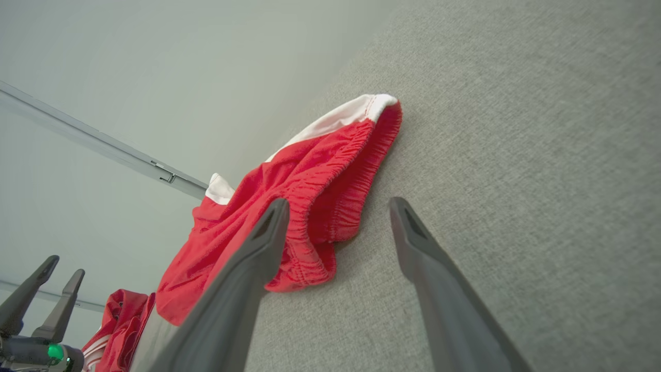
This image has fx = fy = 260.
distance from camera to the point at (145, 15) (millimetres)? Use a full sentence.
The point at (145, 15) lies at roughly 486 millimetres from the camera.

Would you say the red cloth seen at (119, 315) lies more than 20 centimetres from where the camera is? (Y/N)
Y.

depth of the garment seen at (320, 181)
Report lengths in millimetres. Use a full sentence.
The camera is separated from the garment seen at (320, 181) by 143 millimetres.

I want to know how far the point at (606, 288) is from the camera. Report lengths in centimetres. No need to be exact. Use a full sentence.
From the lens, the point at (606, 288) is about 7 centimetres away.

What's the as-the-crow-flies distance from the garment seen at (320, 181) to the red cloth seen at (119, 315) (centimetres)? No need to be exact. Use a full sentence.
The actual distance between the garment seen at (320, 181) and the red cloth seen at (119, 315) is close to 53 centimetres.

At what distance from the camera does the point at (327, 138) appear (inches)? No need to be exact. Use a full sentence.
Looking through the camera, the point at (327, 138) is about 7 inches away.

